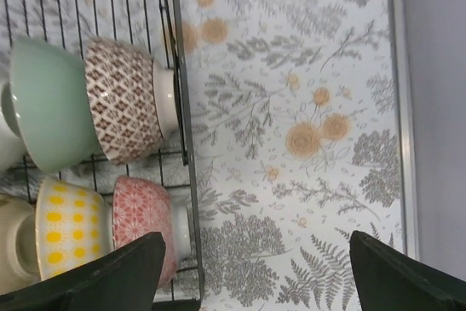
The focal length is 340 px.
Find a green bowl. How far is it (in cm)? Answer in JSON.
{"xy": [50, 103], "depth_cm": 26.0}
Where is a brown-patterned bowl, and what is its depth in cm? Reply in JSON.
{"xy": [123, 99], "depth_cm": 26.3}
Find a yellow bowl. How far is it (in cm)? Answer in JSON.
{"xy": [67, 227], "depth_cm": 26.6}
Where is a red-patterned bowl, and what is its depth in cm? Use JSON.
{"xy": [144, 218], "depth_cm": 27.0}
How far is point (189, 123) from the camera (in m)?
0.367
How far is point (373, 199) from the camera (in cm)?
39.3
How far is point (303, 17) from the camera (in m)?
0.383
